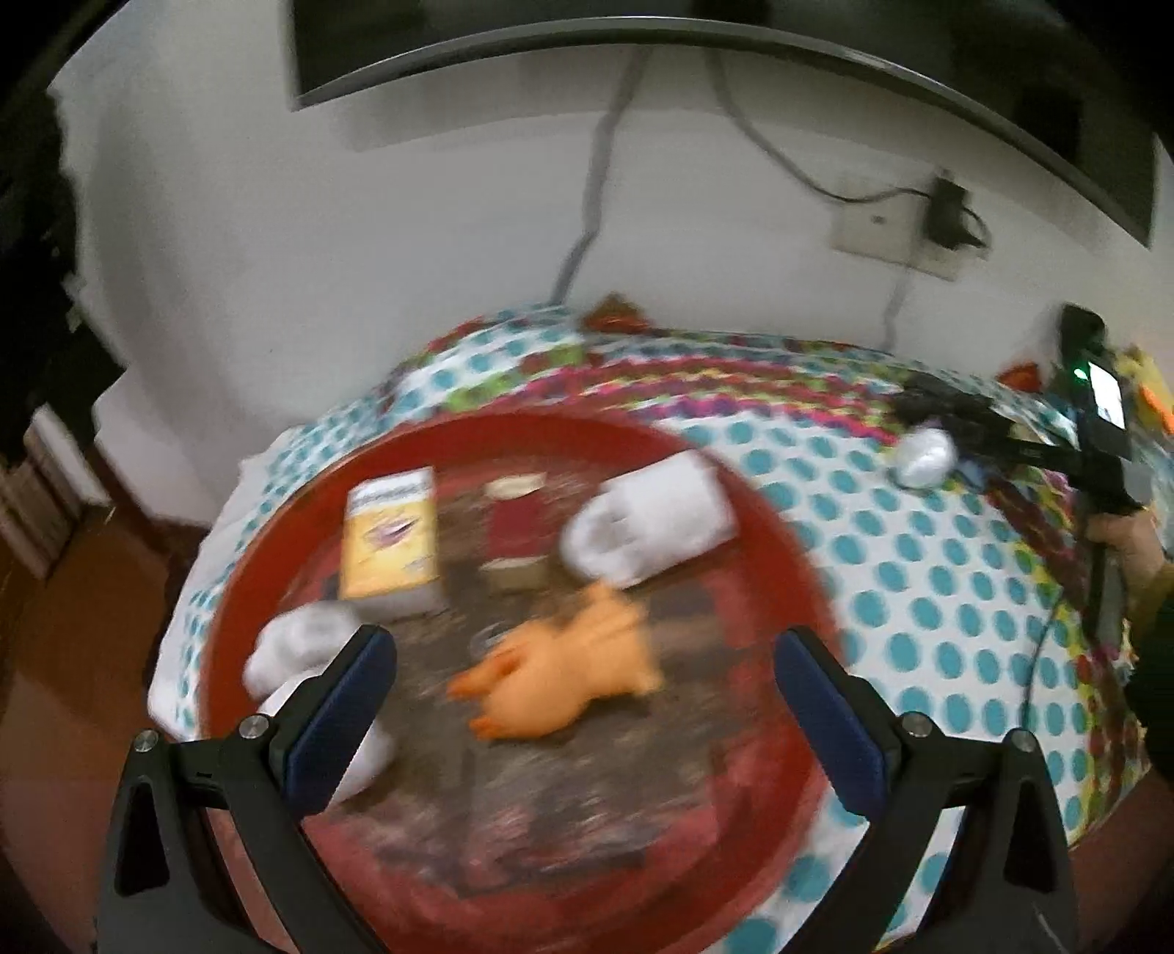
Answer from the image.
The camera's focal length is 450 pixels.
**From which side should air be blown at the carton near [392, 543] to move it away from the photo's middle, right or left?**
Right.

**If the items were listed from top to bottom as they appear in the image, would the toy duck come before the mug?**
No.

